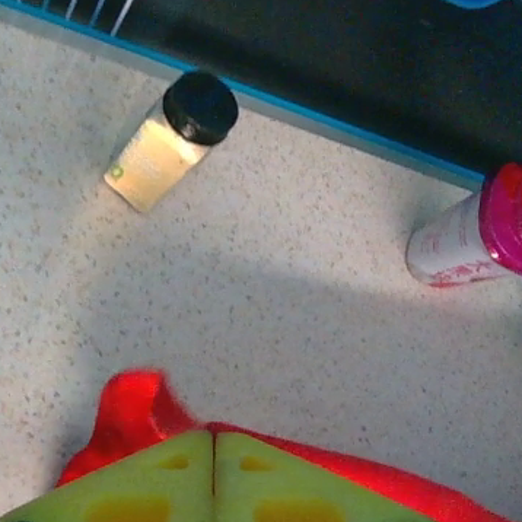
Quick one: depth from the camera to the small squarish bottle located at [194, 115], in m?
0.313 m

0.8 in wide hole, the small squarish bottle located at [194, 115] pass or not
No

